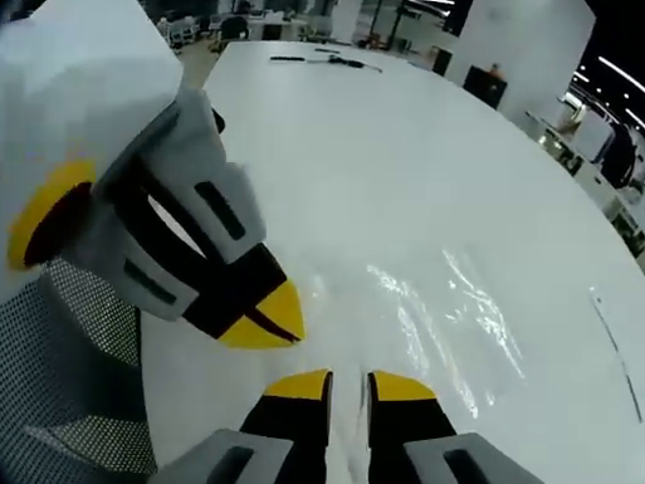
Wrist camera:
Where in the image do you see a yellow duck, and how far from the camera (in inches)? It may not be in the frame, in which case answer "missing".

missing

What's the range from the camera to the table at pixel 360,135? Answer in inches. It may not be in the frame, in which case answer "missing".

I'd estimate 16.5 in.

Give the depth of point 155,181 relative to the camera. Answer in inches.

3.1 in.

